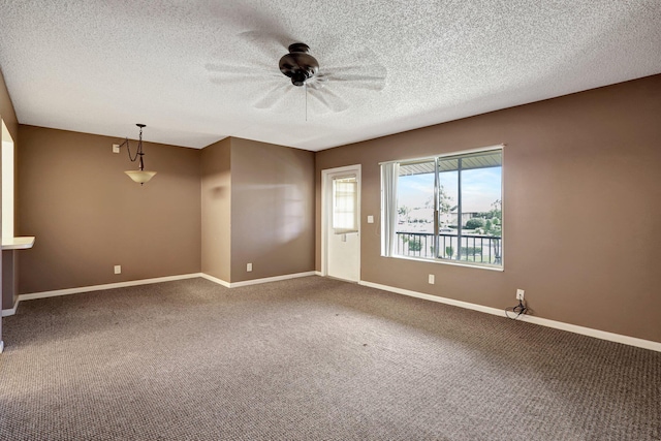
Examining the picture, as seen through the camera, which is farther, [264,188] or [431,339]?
[264,188]

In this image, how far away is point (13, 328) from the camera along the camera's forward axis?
11.1 ft

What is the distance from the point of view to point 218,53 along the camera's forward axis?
250cm

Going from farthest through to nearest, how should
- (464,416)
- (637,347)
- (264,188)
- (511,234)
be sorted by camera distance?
(264,188) → (511,234) → (637,347) → (464,416)

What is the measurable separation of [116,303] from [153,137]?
265 cm

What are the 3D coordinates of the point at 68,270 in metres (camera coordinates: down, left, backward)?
(0.74, 3.92, -4.84)

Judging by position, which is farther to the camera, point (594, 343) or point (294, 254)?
point (294, 254)

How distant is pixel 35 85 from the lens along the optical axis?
3125 mm

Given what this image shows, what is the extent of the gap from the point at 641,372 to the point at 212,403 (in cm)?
316

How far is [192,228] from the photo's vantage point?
6.07m

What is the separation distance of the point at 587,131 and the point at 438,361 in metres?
2.70

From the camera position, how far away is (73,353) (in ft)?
9.20

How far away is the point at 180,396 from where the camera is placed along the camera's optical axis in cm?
216

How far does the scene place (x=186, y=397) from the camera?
2154 mm

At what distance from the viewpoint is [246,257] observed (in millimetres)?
5402

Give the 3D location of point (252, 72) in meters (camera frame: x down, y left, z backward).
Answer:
(-1.26, 0.66, -2.76)

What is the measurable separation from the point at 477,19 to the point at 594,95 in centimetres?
201

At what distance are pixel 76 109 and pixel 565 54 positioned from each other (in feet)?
16.5

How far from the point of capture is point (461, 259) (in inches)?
172

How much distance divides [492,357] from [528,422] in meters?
0.87

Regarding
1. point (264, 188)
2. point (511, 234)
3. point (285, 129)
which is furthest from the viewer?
point (264, 188)

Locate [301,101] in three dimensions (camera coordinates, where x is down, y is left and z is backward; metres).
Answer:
(-1.30, 0.32, -3.55)

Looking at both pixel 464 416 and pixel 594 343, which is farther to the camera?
pixel 594 343
